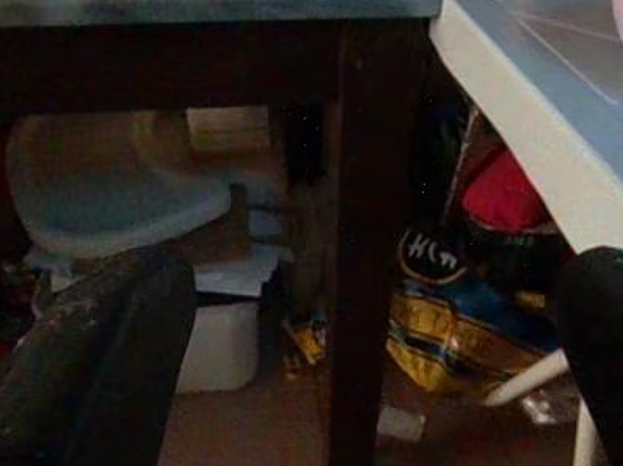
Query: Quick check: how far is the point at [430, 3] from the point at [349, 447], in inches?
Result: 21.4 in
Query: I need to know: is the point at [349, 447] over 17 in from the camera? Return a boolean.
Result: True
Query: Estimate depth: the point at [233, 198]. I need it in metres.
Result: 0.921 m
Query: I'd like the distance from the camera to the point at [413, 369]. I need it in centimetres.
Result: 86.0 cm
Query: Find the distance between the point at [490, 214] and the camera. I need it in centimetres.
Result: 87.2 cm
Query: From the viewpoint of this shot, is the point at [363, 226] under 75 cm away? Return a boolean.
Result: True
